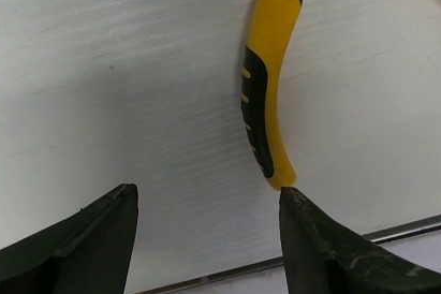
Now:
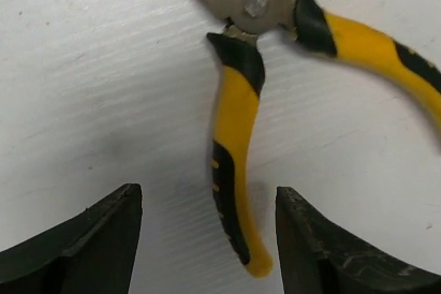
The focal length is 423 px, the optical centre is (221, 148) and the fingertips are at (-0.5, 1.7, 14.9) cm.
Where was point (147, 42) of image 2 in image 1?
out of view
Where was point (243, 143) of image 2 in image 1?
[278, 52]
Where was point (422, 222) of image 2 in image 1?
out of view
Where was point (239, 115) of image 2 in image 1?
[278, 21]
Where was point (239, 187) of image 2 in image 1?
[270, 100]
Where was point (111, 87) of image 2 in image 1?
out of view
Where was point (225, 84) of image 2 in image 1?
out of view
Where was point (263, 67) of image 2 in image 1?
out of view
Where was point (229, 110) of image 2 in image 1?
[267, 15]
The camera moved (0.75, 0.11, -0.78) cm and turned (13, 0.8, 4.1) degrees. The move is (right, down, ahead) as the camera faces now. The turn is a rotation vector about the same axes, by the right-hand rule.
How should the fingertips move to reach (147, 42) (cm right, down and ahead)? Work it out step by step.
Match in image 1: out of view, so can't triangulate
Estimated depth ≈ 14.3 cm
Right of the camera = (x - centre x) × depth / focal length = (147 - 221) × 14.3 / 423 = -2.5 cm
Down from the camera = (y - centre y) × depth / focal length = (42 - 148) × 14.3 / 423 = -3.6 cm
From the fingertips = (right, down, depth) - fingertips = (-2.5, -3.6, 14.3) - (-0.5, 1.7, 14.9) = (-2.0, -5.3, -0.6) cm
Is that point where the fingertips would close? no
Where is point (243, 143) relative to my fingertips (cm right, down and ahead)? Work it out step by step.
Match in image 1: (278, 52)
Lens distortion: small
Corrected for the turn = (278, 52) rotated by (-13, -0.8, -4.1) degrees = (267, 146)
Shift in x = 267 - 243 = 24 px
Pixels from centre = 267 - 221 = 46 px
Depth = (focal length × move right - pixels from centre × move ahead) / shift = (423 × 0.75 - 46 × (-0.78)) / 24 = (317.25 - (-35.88)) / 24 = 353.13 / 24 = 14.7 cm
Right of the camera = (x - centre x) × depth / focal length = (243 - 221) × 14.7 / 423 = 0.8 cm
Down from the camera = (y - centre y) × depth / focal length = (143 - 148) × 14.7 / 423 = -0.2 cm
From the fingertips = (right, down, depth) - fingertips = (0.8, -0.2, 14.7) - (-0.5, 1.7, 14.9) = (1.3, -1.9, -0.2) cm
Is that point where the fingertips would close? maybe
